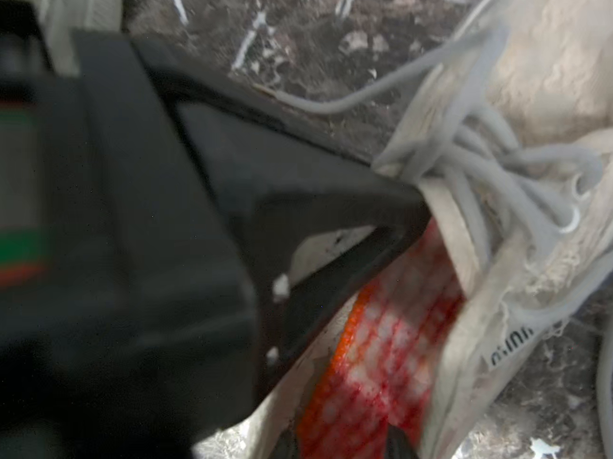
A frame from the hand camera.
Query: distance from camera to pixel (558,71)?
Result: 0.112 m
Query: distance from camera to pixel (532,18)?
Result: 0.114 m
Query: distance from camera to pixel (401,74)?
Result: 0.179 m
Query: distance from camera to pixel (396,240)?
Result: 0.096 m
